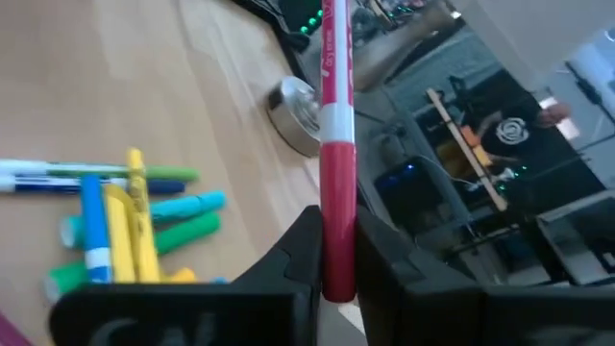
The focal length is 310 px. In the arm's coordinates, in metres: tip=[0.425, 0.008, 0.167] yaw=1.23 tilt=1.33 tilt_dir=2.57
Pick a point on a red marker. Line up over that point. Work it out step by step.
Red marker: pixel (333, 125)
Spot straight below the gripper: below the picture
Error right in the picture ≈ -0.025 m
Error up in the picture ≈ 0.013 m
Picture right, in the arm's axes = (cos(yaw), sin(yaw)) = (cos(1.23), sin(1.23)) = (0.334, 0.942)
Picture up, in the arm's axes = (-sin(yaw), cos(yaw)) = (-0.942, 0.334)
Move = error right * picture right + error up * picture up = -0.025 * (0.334, 0.942) + 0.013 * (-0.942, 0.334) = (-0.021, -0.019) m
Target = tip + move = (0.425, 0.008) + (-0.021, -0.019) = (0.404, -0.011) m
Length of the move = sqrt((-0.021)^2 + (-0.019)^2) = 0.028 m
Lined up before the move (within 0.02 m)? 0.028 >= 0.02, so no
